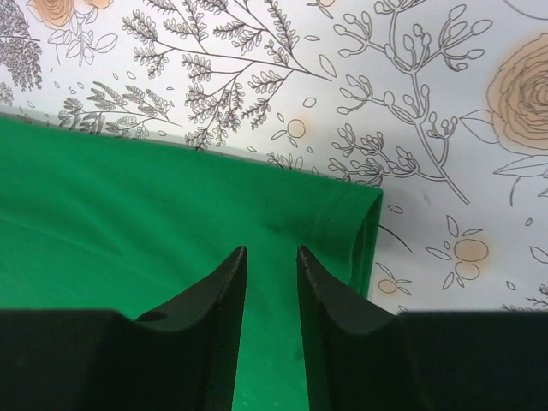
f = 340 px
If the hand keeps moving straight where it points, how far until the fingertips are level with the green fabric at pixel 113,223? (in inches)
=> 2.5 in from the fingertips.
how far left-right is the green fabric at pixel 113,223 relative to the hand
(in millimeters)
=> About 112 mm to the left.
